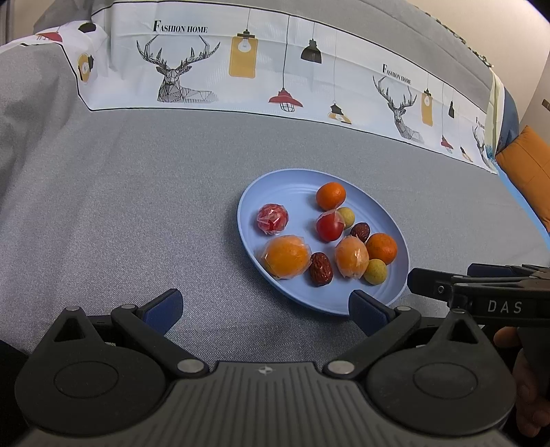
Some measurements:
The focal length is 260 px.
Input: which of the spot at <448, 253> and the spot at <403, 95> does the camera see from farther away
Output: The spot at <403, 95>.
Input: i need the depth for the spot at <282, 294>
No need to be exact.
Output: 9 in.
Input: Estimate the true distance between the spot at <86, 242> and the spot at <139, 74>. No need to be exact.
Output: 17 in.
